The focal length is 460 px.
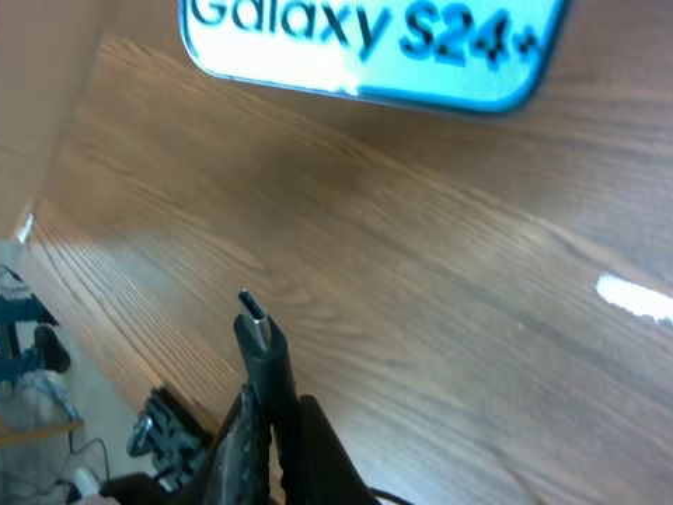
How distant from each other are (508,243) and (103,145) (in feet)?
1.879

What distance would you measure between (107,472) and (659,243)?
192.3 cm

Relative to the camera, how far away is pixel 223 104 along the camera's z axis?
0.547 meters

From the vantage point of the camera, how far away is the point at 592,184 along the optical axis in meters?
0.373

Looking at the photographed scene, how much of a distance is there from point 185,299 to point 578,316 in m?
0.412

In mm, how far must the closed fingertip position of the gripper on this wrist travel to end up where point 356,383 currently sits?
360

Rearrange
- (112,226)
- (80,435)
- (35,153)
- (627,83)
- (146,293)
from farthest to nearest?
(80,435) → (35,153) → (112,226) → (146,293) → (627,83)

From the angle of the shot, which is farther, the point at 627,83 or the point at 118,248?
the point at 118,248

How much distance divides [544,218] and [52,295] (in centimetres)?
68.2

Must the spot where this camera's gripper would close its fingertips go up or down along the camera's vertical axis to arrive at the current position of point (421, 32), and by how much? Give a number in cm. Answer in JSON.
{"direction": "up", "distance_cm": 7.4}

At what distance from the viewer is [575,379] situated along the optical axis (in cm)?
36.6

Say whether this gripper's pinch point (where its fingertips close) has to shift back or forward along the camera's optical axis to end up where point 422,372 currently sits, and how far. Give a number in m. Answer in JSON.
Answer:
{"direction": "forward", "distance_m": 0.321}

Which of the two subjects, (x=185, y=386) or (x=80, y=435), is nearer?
(x=185, y=386)

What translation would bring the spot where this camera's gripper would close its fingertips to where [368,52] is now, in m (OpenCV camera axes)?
(0.016, -0.072, -0.008)

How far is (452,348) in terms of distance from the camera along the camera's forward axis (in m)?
0.407

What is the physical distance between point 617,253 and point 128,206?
56.1 cm

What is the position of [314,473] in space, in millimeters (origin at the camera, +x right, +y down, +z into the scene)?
(-3, 30, 62)

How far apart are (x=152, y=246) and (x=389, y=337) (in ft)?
1.110

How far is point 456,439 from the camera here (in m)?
0.398

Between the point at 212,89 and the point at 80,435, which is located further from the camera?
the point at 80,435

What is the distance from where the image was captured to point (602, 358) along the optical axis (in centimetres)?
36.0

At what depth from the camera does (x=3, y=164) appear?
0.638m

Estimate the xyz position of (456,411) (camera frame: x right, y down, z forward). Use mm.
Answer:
(101, 136, 400)

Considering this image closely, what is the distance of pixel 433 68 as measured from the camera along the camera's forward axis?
0.085 metres

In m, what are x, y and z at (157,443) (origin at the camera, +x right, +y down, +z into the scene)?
(-0.206, 0.221, 0.504)

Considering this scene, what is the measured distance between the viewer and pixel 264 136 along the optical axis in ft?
1.691

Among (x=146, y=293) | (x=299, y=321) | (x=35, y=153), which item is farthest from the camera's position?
(x=35, y=153)
